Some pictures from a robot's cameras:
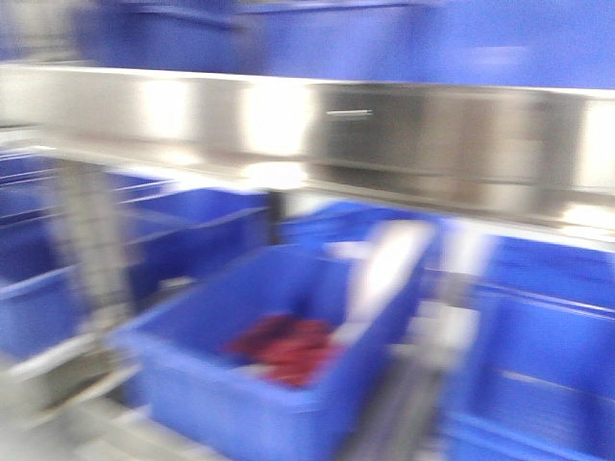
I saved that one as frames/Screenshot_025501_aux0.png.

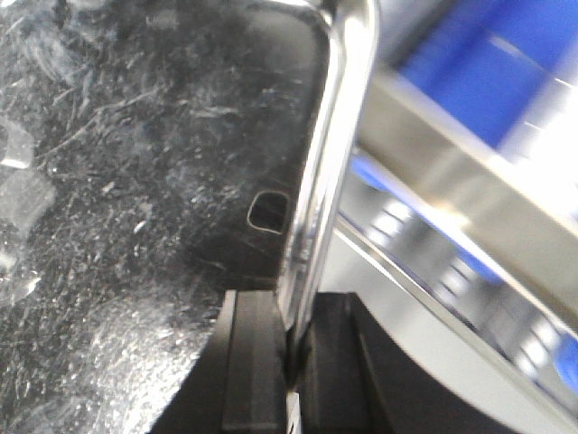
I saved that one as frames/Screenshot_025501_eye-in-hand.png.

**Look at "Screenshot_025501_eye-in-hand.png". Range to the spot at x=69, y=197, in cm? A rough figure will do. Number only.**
15

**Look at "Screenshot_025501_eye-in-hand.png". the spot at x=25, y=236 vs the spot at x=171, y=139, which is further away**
spot at x=25, y=236

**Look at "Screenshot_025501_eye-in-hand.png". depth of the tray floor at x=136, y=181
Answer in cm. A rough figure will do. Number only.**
13

